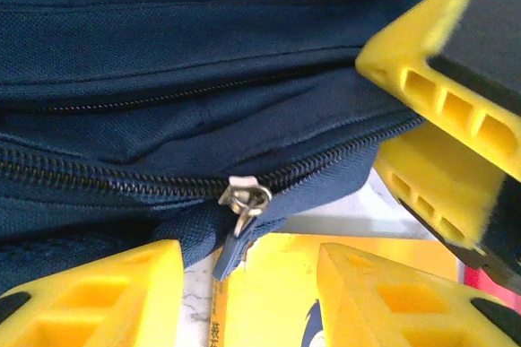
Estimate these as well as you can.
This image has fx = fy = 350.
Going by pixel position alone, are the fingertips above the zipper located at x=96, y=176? No
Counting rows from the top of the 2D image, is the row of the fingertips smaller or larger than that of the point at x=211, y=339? Smaller
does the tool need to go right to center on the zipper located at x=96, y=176 No
